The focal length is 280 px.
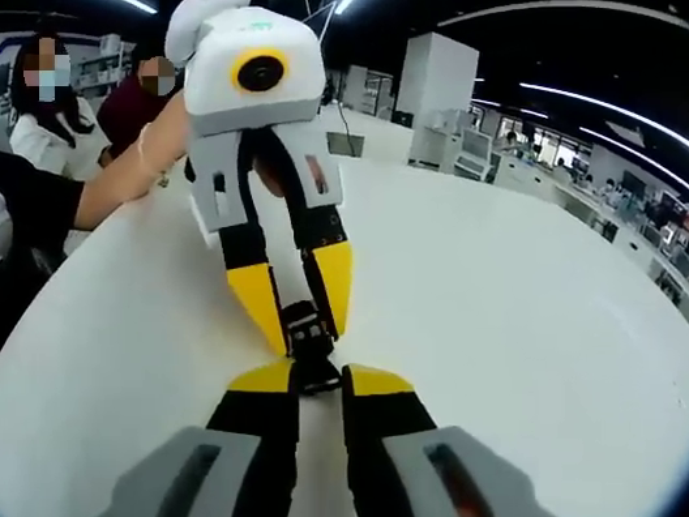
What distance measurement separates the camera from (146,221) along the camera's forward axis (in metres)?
0.224

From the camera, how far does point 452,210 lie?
39.0 centimetres

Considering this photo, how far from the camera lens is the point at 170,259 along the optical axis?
0.185 metres

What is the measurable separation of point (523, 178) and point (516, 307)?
2.754 meters

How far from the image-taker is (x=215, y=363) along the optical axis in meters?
0.124

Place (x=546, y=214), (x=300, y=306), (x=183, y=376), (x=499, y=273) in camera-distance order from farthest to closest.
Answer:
(x=546, y=214) → (x=499, y=273) → (x=300, y=306) → (x=183, y=376)

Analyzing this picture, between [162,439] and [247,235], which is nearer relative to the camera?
[162,439]

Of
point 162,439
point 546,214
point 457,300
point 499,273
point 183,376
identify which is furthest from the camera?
point 546,214

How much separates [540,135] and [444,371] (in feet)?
20.221

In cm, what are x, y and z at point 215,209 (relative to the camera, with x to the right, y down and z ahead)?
(-6.4, -2.4, 12.5)

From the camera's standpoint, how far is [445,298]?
20.6cm

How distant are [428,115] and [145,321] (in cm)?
484.3

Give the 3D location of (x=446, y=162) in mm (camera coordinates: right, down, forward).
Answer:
(1423, -1294, 3424)

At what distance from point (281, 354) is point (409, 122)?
4928 mm

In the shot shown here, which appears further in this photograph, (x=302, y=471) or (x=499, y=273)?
(x=499, y=273)

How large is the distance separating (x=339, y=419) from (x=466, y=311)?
131 mm

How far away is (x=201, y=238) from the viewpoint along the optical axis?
218 mm

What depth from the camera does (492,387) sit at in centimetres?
13.6

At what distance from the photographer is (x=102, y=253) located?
0.168 metres

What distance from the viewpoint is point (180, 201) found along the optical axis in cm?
27.1

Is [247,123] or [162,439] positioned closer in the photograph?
[162,439]

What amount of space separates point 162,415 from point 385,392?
10.0 centimetres

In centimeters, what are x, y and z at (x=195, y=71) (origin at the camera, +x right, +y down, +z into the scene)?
(-6.4, -8.1, 8.5)
